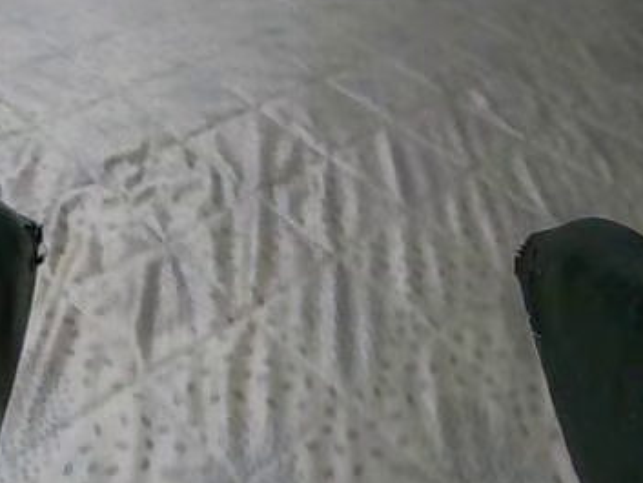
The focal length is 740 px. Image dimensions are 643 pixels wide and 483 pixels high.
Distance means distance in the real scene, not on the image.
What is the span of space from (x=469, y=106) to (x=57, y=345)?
500 mm

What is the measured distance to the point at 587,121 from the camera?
82.6 cm

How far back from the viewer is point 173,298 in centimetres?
55.3

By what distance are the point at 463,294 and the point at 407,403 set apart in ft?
0.39

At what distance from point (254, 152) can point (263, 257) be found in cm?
13.2

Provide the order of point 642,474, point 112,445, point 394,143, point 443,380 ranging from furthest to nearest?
point 394,143, point 443,380, point 112,445, point 642,474

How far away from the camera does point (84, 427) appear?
466 millimetres

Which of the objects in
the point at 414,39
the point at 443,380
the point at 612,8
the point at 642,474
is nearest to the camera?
the point at 642,474

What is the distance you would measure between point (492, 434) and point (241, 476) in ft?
0.57

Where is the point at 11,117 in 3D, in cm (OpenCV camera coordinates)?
(-29.0, -11.6, 66.7)

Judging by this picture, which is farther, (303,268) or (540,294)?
(303,268)

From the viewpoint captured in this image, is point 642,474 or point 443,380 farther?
point 443,380

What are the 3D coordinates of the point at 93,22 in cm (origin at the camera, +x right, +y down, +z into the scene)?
(-25.4, -24.5, 80.2)

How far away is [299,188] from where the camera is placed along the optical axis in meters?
0.66

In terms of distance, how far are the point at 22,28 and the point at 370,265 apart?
469 millimetres

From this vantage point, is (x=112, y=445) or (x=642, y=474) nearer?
(x=642, y=474)

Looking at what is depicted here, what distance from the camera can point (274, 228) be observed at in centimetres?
62.2

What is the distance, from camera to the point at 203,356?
0.52 metres

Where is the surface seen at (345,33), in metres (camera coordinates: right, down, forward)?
(0.026, -0.241, 0.868)

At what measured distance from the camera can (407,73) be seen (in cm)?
83.2

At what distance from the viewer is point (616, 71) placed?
0.92m

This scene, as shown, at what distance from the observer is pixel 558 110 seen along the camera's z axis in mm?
831

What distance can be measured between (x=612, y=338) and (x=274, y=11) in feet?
2.78
